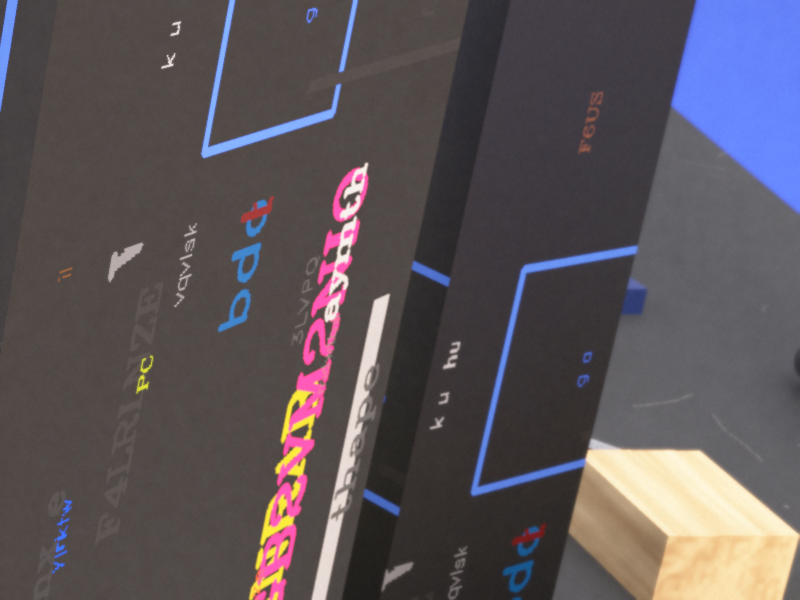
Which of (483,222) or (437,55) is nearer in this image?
(437,55)

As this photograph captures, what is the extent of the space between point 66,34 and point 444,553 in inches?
9.58

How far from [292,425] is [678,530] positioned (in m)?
0.219

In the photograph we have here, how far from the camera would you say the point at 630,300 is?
92.9cm

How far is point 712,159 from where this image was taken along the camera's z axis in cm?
115.0

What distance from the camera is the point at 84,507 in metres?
0.441

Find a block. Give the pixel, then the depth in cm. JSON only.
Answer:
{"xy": [679, 528], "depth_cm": 70.2}

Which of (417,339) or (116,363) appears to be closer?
(116,363)

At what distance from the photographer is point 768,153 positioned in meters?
3.738

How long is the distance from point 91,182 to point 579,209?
20.5 cm

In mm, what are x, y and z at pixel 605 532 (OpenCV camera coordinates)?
(55, 62, 724)

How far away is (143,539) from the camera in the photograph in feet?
1.524

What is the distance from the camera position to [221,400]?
0.474 metres

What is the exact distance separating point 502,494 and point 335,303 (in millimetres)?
123

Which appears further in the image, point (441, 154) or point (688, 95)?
point (688, 95)

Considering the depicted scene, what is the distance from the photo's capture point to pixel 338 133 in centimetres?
48.2

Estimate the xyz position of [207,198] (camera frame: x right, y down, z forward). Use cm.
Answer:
(-3.2, -1.7, 44.5)

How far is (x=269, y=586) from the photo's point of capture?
520 mm
